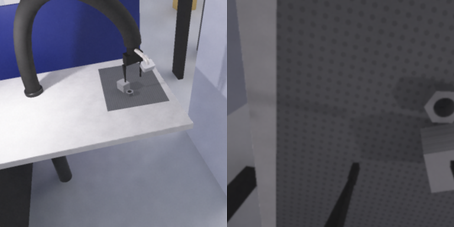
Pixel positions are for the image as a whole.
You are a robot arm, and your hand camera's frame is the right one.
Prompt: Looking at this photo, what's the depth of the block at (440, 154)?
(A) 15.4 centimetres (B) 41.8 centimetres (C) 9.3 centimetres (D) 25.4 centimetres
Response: (A)

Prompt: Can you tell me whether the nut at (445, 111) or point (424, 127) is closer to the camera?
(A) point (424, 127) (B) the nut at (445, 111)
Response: (B)

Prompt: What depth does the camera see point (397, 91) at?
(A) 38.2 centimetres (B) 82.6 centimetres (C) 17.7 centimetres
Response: (C)

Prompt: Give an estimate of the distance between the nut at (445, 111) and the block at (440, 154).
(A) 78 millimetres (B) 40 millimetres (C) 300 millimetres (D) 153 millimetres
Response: (B)

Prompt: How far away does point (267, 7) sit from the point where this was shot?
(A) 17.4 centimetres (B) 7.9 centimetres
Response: (A)

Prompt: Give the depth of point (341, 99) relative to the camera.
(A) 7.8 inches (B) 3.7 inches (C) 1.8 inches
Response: (A)

